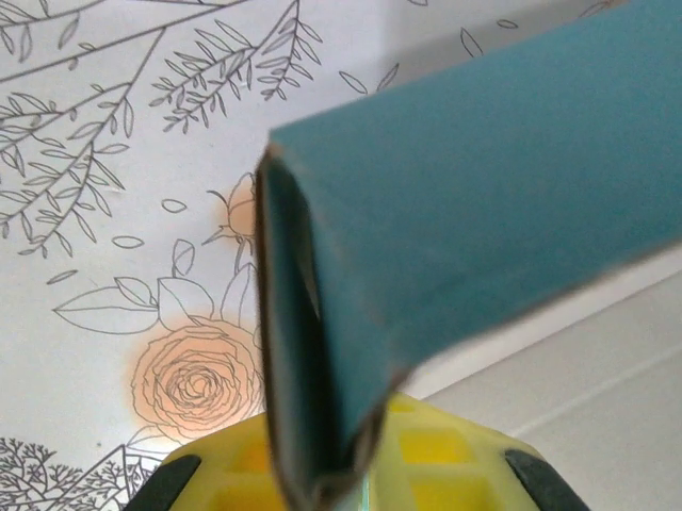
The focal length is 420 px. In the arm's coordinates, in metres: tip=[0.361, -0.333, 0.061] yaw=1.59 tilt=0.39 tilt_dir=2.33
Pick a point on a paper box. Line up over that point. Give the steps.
Paper box: pixel (432, 208)
Spot straight below the gripper: (336, 380)
Error right in the image ≈ 0.028 m
Error up in the image ≈ 0.043 m
Image right, in the arm's axes = (cos(yaw), sin(yaw)) = (cos(1.59), sin(1.59)) = (-0.019, 1.000)
Image up, in the arm's axes = (-sin(yaw), cos(yaw)) = (-1.000, -0.019)
Move = error right * image right + error up * image up = 0.028 * (-0.019, 1.000) + 0.043 * (-1.000, -0.019) = (-0.044, 0.027) m
Target = tip + move = (0.361, -0.333) + (-0.044, 0.027) = (0.317, -0.306) m
Length of the move = sqrt((-0.044)^2 + 0.027^2) = 0.052 m
Already lined up (within 0.02 m)? 0.052 >= 0.02, so no
